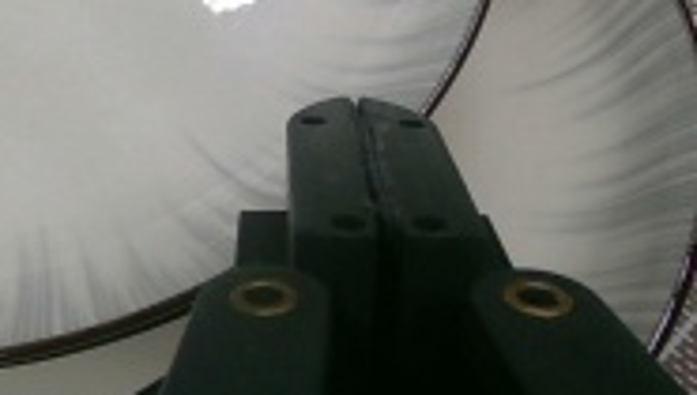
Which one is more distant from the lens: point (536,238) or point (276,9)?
Point (276,9)

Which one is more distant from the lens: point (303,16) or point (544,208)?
Point (303,16)

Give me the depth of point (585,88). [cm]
15.2 cm

